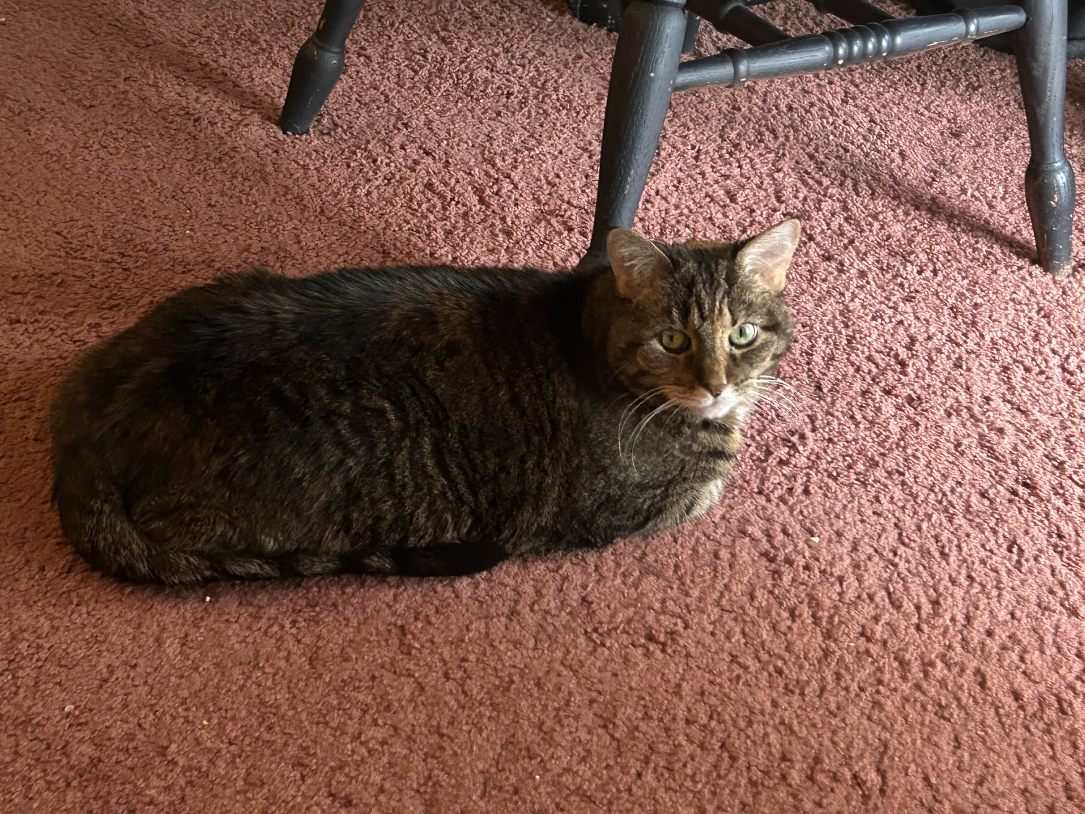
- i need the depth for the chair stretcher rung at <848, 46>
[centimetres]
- 100.5 centimetres
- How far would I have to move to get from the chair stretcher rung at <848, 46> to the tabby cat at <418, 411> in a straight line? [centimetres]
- 39.3 centimetres
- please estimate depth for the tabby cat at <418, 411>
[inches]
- 34.1 inches
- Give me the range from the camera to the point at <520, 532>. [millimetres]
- 884 millimetres
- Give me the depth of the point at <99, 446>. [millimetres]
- 827 millimetres
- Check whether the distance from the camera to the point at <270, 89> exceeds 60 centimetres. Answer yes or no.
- Yes
